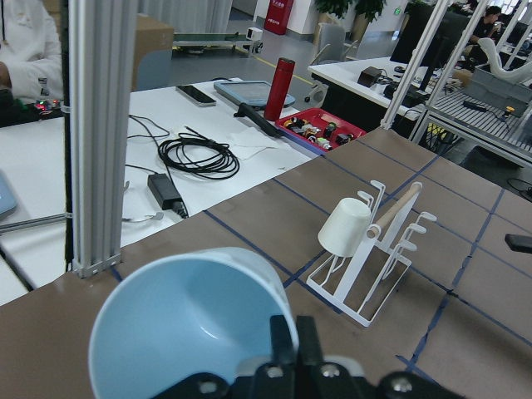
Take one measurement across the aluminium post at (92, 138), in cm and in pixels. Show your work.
Actual size ≈ 6.6 cm
Opposite edges: (71, 138), (126, 138)
Size in the image = 126 - 71 = 55 px
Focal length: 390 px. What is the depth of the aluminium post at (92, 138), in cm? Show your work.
Depth = focal length · actual size / size in the image = 390 · 6.6 / 55 = 46.8 cm
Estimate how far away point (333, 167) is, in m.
1.11
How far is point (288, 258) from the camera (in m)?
0.74
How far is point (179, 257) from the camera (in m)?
0.16
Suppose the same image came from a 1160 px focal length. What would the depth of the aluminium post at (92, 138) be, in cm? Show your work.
Depth = focal length · actual size / size in the image = 1160 · 6.6 / 55 = 139.2 cm
